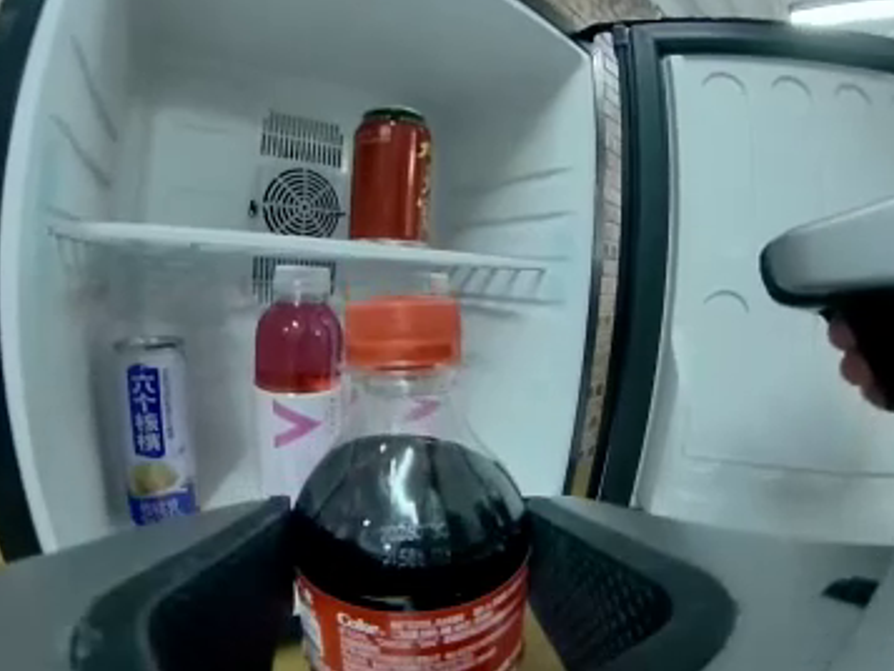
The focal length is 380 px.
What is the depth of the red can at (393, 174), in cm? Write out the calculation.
True span ≈ 6.3 cm
Endpoints: (351, 172), (431, 176)
Span in the image = √((431 - 351)² + (176 - 172)²) = 80 px
Distance from the camera = focal length × true span / span in the image = 380 × 6.3 / 80 = 29.9 cm
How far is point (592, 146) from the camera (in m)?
0.29
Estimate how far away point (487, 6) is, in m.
0.23
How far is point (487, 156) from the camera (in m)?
0.39
